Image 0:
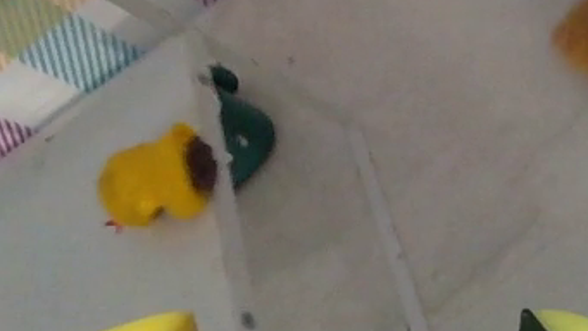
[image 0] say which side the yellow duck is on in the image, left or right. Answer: left
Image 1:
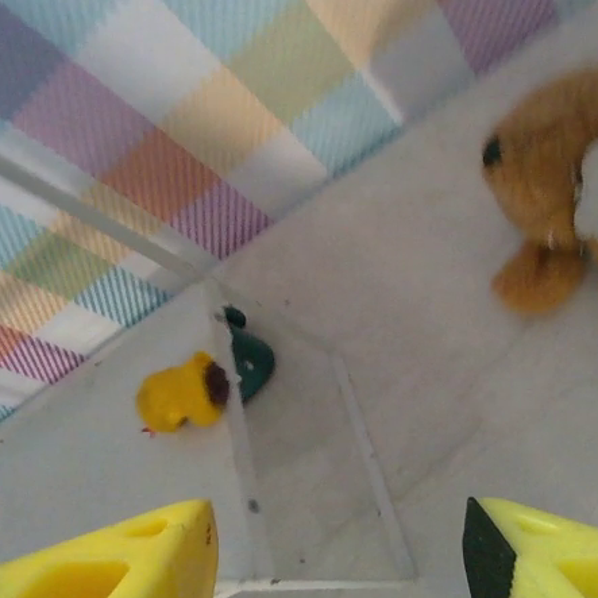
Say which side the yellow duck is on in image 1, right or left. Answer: left
